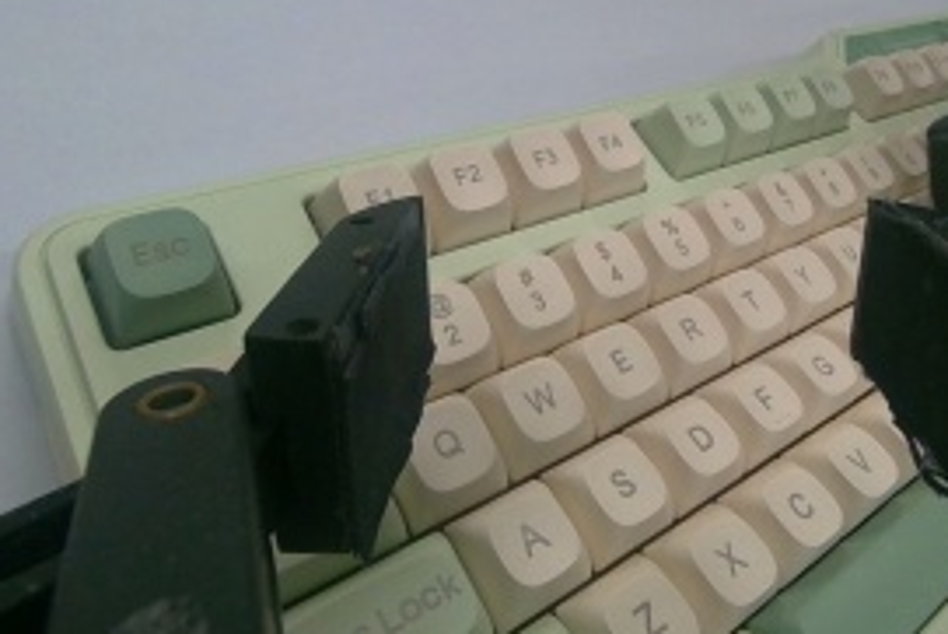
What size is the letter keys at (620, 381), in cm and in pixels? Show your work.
Physical span ~ 1.7 cm
Opposite edges: (598, 334), (637, 416)
Apparent span = sqrt((637 - 598)**2 + (416 - 334)**2) = 91 px
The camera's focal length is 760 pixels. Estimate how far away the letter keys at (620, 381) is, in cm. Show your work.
Depth = focal length * physical span / apparent span = 760 * 1.7 / 91 = 14.2 cm
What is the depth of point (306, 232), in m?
0.14
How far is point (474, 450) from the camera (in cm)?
12.1
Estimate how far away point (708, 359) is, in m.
0.15
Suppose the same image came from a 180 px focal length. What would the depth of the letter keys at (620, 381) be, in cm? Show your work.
Depth = focal length * physical span / apparent span = 180 * 1.7 / 91 = 3.4 cm
